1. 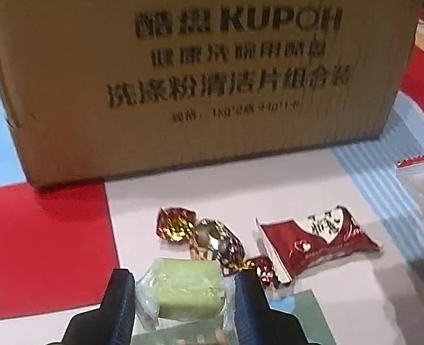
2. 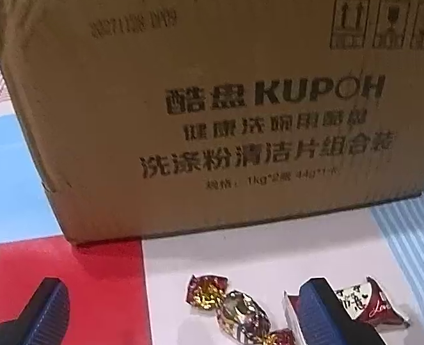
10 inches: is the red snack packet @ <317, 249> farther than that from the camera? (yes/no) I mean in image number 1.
No
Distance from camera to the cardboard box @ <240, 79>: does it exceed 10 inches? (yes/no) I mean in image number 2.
No
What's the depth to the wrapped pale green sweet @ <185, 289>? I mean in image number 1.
Approx. 4.3 inches
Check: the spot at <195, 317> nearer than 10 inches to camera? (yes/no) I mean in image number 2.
Yes
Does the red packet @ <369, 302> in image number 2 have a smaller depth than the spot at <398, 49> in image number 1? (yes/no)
Yes
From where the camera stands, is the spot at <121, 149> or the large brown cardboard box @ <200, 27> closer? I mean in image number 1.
The large brown cardboard box @ <200, 27>
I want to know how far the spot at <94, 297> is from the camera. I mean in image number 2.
Approx. 7.7 inches
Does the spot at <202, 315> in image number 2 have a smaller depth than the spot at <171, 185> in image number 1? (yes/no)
Yes
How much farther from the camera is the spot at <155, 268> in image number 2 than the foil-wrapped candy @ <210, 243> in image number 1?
1.4 inches
